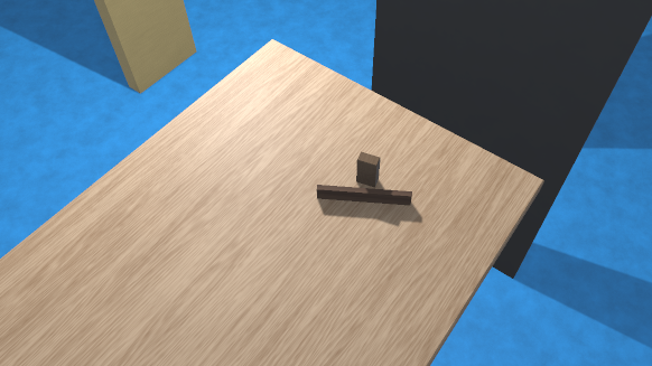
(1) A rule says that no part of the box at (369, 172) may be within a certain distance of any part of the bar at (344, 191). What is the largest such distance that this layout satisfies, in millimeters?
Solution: 17 millimeters
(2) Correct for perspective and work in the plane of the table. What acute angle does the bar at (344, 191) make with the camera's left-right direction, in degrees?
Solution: 6 deg
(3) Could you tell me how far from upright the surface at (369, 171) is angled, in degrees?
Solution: 0 deg
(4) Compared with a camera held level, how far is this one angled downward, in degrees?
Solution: 55 deg
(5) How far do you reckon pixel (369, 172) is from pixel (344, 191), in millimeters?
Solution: 44 millimeters
